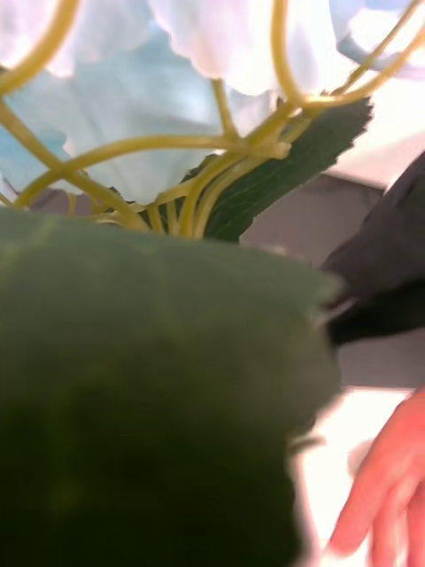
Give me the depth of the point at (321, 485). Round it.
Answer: approx. 46 centimetres
